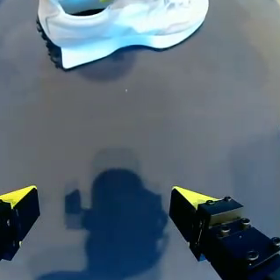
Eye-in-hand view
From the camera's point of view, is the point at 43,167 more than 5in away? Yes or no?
Yes.

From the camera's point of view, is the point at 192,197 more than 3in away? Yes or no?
Yes.

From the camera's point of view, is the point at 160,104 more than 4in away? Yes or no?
Yes.

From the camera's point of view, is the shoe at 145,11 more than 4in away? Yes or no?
Yes.

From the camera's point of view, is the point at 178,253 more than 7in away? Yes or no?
Yes.

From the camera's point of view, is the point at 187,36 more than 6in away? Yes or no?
Yes.

